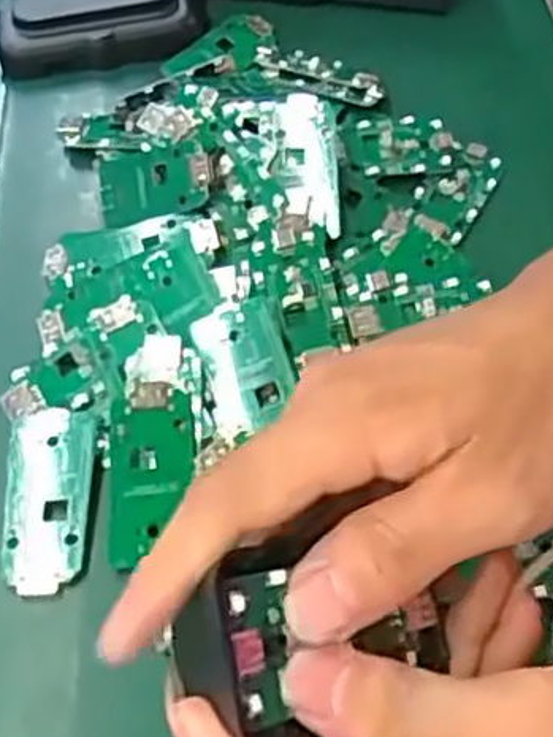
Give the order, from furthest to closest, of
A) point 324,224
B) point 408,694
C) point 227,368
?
point 324,224
point 227,368
point 408,694

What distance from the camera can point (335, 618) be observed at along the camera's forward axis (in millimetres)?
241

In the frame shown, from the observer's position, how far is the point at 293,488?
24.3 cm

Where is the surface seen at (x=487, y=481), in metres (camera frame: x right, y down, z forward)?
(0.052, 0.027, 0.240)

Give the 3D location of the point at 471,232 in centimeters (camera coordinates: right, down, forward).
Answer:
(8.8, -6.1, 41.7)

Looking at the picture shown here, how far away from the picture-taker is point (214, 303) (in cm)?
37.5

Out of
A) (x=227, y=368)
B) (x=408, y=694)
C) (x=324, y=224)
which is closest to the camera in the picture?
(x=408, y=694)

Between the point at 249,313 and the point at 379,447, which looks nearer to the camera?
the point at 379,447

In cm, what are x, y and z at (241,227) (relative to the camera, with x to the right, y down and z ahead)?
(-1.5, -6.1, 40.3)

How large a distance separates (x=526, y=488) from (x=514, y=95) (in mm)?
269

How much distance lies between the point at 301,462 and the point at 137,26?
12.08 inches

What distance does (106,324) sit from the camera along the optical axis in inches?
14.76

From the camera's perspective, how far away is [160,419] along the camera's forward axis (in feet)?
1.185

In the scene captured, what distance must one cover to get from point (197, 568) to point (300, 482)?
0.031 metres

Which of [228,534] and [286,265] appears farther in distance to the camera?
[286,265]

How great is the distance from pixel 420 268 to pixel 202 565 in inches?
7.64

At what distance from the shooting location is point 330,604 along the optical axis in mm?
242

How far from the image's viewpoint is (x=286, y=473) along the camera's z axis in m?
0.244

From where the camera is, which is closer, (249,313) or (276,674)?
(276,674)

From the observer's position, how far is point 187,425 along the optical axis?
1.192 ft

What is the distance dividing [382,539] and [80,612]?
144 millimetres

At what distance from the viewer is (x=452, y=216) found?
1.394 feet

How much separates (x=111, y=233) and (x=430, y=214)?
143 mm
